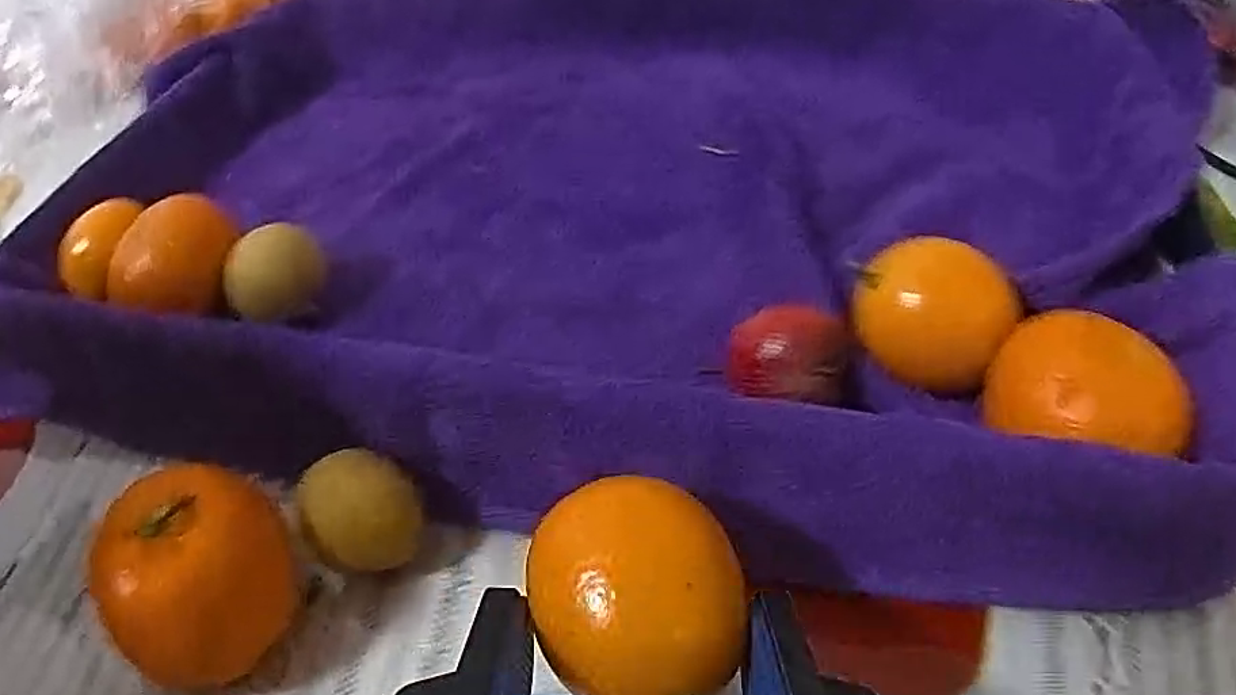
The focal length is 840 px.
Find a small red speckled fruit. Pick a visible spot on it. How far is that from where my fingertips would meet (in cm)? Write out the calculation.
Where the fingertips would meet: at (640, 630), depth ≈ 12.9 cm
Small red speckled fruit: at (790, 351), depth ≈ 15.6 cm
Ahead = object depth - fingertip depth = 15.6 - 12.9 = 2.7 cm
Right of the fingertips ≈ 2.9 cm
Down from the fingertips ≈ -4.6 cm
Straight-line distance = sqrt(ahead^2 + right^2 + down^2) = sqrt(2.7^2 + 2.9^2 + (-4.6)^2) = 6.1 cm
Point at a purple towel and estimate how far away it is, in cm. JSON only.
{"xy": [549, 179], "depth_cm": 23.9}
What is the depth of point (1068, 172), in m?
0.214
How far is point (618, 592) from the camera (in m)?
0.108
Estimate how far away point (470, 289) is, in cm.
20.9
